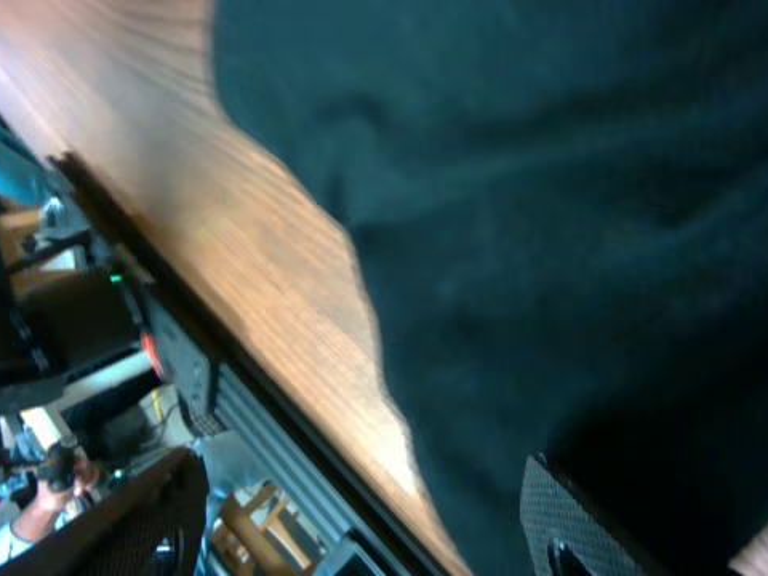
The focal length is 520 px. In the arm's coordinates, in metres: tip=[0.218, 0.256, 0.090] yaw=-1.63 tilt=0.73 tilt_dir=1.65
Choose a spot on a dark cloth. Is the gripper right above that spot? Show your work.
Dark cloth: pixel (589, 165)
Where the gripper would land: (574, 285)
Offset right in the picture ≈ -0.004 m
Offset up in the picture ≈ 0.036 m
Picture right, in the arm's axes = (cos(yaw), sin(yaw)) = (cos(-1.63), sin(-1.63)) = (-0.059, -0.998)
Picture up, in the arm's axes = (-sin(yaw), cos(yaw)) = (0.998, -0.059)
Move = offset right · picture right + offset up · picture up = -0.004 · (-0.059, -0.998) + 0.036 · (0.998, -0.059) = (0.036, 0.002) m
New position = tip + move = (0.218, 0.256) + (0.036, 0.002) = (0.254, 0.258) m
Length of the move = √(0.036² + 0.002²) = 0.036 m
Lined up (within 0.02 m)? 0.036 ≥ 0.02, so no
